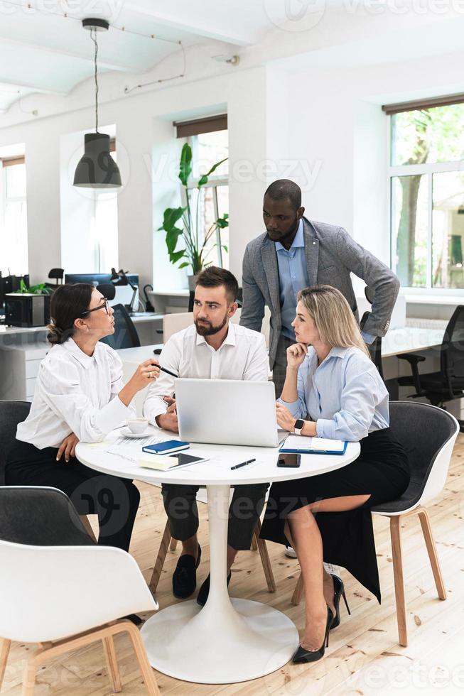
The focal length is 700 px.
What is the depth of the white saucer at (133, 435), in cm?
254.9
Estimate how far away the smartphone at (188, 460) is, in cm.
223.6
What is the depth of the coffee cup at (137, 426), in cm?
255.1
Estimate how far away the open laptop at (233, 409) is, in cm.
233.6
